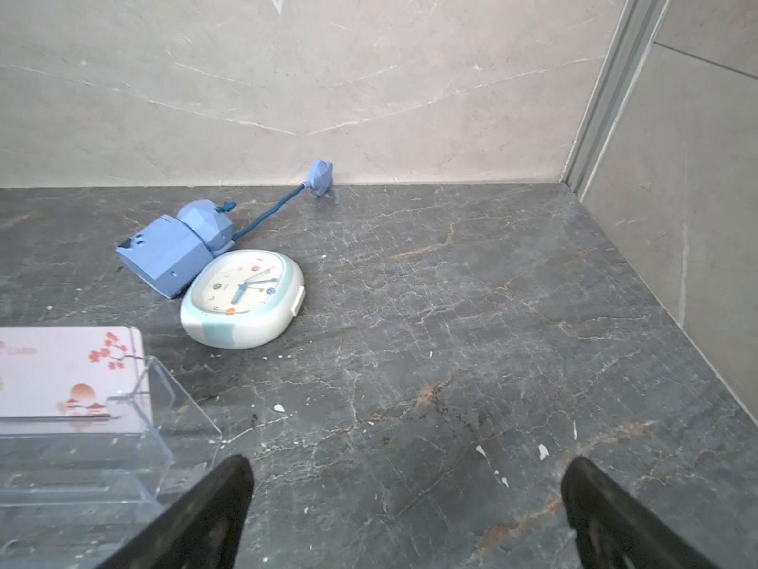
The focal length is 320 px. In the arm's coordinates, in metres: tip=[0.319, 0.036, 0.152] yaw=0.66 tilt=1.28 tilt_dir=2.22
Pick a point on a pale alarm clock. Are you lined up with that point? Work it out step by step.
Pale alarm clock: pixel (243, 297)
Spot straight below the gripper: (396, 565)
Error right in the picture ≈ -0.146 m
Error up in the picture ≈ 0.178 m
Picture right, in the arm's axes = (cos(yaw), sin(yaw)) = (cos(0.66), sin(0.66)) = (0.790, 0.613)
Picture up, in the arm's axes = (-sin(yaw), cos(yaw)) = (-0.613, 0.790)
Move = error right * picture right + error up * picture up = -0.146 * (0.790, 0.613) + 0.178 * (-0.613, 0.790) = (-0.224, 0.051) m
New position = tip + move = (0.319, 0.036) + (-0.224, 0.051) = (0.095, 0.087) m
Length of the move = sqrt((-0.224)^2 + 0.051^2) = 0.230 m
Lined up (within 0.02 m)? 0.230 >= 0.02, so no
